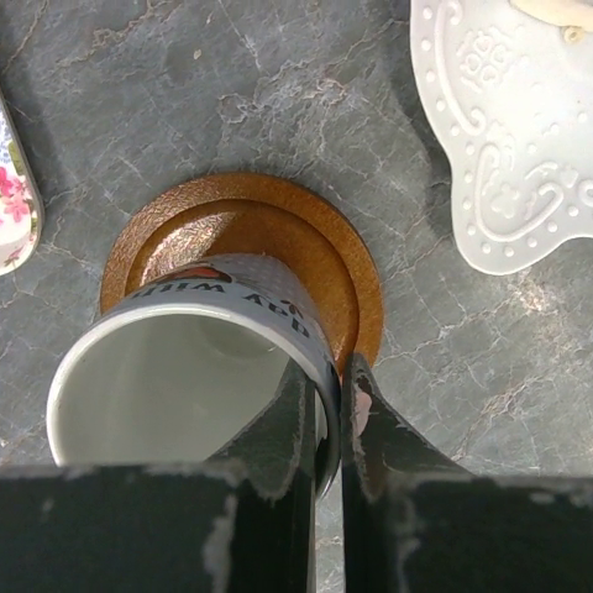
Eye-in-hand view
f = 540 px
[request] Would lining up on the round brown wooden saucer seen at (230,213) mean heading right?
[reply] no
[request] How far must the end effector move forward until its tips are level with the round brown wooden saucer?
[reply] around 66 mm
